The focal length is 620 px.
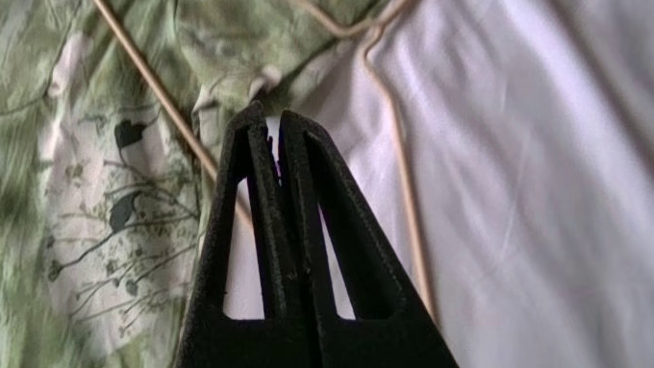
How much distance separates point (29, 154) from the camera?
32.9 centimetres

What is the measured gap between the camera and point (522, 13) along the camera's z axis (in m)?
0.38

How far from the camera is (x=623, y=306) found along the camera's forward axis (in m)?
0.33

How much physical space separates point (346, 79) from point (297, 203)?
26.4 centimetres

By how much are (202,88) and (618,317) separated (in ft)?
0.79

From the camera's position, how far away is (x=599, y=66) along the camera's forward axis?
36.8cm

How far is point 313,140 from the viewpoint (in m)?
0.12

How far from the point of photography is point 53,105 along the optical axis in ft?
1.10

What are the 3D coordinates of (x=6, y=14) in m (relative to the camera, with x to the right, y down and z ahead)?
(-0.197, -0.104, 0.349)

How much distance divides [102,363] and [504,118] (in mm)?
251

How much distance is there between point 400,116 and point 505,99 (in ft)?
0.19

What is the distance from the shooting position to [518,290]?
0.33m

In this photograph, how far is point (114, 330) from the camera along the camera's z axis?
0.31 meters

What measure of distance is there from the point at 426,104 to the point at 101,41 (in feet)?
0.63

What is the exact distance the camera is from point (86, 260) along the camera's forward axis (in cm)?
31.8

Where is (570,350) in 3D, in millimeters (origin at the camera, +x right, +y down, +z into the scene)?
(114, 79, 319)

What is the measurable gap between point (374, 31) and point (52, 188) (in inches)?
8.08

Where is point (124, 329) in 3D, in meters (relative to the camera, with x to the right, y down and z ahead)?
(-0.104, 0.074, 0.307)
